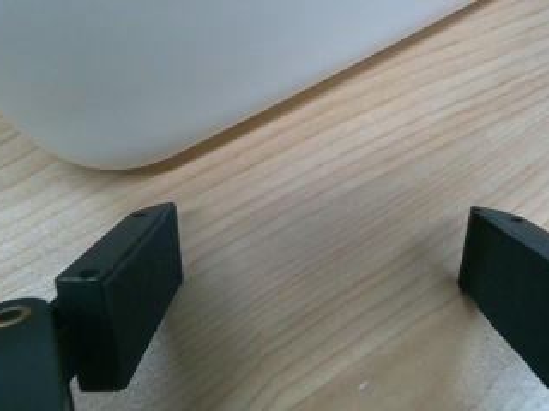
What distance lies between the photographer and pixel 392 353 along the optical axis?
9.4 cm

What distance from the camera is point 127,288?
0.222 feet

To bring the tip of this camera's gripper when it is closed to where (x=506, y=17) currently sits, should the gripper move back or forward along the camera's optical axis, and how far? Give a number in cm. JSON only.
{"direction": "forward", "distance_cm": 4.2}

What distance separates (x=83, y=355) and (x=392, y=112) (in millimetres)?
116

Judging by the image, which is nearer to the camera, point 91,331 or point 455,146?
point 91,331

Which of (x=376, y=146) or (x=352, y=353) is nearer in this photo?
(x=352, y=353)

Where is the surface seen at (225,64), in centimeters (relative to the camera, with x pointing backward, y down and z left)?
(-9.4, -3.6, 1.2)

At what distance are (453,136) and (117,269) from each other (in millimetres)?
113

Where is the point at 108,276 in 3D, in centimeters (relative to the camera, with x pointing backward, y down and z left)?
(-6.3, 1.2, 2.8)

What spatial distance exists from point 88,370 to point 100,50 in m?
0.060

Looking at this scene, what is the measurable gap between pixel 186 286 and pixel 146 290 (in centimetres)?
2.9

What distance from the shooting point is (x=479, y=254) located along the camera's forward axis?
3.24 inches

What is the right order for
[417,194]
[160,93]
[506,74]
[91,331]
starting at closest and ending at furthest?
[91,331] < [160,93] < [417,194] < [506,74]

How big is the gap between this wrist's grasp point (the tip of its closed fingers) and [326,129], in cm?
3.7

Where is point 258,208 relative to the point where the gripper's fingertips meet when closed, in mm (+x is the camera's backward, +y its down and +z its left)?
(0, -7, 18)

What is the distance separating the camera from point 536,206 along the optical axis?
112mm

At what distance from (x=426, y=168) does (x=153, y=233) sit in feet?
0.285

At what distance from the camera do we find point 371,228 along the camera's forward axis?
0.110m

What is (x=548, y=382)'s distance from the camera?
64 millimetres

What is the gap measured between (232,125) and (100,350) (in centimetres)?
7.6

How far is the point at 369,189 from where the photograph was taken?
0.116 metres

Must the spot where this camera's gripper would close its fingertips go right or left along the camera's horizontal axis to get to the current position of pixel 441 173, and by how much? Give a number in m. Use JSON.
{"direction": "right", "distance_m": 0.041}

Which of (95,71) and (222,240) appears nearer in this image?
(95,71)

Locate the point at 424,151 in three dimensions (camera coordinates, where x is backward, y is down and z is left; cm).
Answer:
(-12.3, -1.8, -5.0)

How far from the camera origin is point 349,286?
102mm

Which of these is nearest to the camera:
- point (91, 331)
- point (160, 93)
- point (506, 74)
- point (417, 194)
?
point (91, 331)

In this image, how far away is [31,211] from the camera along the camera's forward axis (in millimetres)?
113
